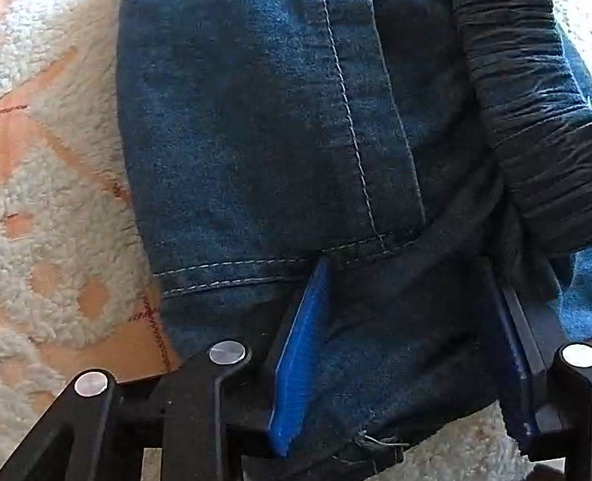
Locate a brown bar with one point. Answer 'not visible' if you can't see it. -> not visible
What distance separates the spot at (355, 420) from the camera? Answer in mm. Reply in plain English. -> The depth of the spot at (355, 420) is 108 mm.
Is the spot at (315, 115) more distant from the camera than 50 mm? Yes or no? -> yes
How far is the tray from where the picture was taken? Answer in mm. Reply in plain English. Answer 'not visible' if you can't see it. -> not visible
Does the folded blue denim pants @ (282, 97) fall at a range of less than 73 mm from the camera? Yes or no? Answer 'not visible' if you can't see it. -> no
